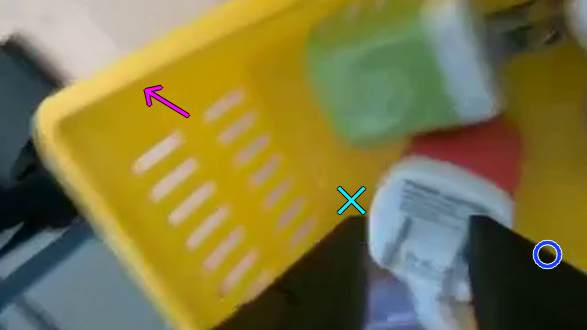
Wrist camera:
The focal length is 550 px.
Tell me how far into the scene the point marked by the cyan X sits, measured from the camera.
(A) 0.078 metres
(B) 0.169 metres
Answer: B
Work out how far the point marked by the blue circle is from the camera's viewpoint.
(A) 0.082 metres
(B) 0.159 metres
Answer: A
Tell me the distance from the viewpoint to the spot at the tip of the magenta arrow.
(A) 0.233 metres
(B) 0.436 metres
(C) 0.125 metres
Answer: C
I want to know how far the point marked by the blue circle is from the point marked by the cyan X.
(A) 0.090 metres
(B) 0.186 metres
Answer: A
